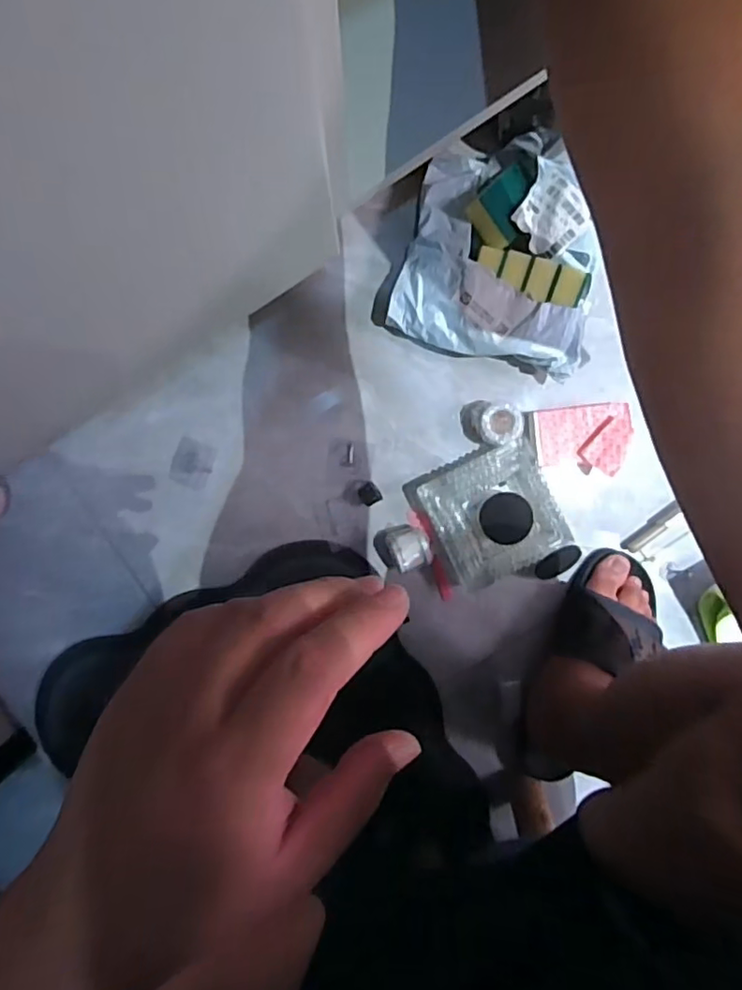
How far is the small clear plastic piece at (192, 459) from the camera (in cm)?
74.8
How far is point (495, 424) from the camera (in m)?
0.69
